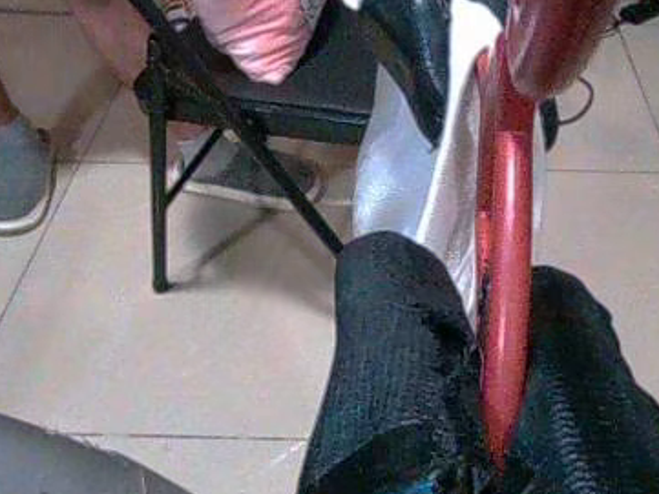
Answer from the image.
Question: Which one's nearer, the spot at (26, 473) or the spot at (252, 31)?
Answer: the spot at (26, 473)

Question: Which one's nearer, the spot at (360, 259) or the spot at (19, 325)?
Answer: the spot at (360, 259)

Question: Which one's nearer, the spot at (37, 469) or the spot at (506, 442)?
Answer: the spot at (506, 442)

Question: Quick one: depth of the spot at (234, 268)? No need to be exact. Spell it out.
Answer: forty-seven inches

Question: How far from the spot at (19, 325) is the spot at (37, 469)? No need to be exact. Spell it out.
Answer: thirty-five inches

